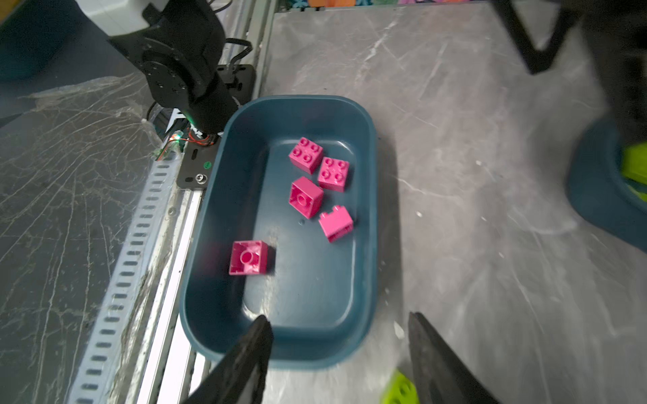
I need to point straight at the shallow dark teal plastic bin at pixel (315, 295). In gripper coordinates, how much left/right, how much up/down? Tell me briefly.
Shift 22 millimeters to the left and 115 millimeters down.
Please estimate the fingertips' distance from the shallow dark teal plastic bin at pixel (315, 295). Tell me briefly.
Estimated at 162 millimeters.
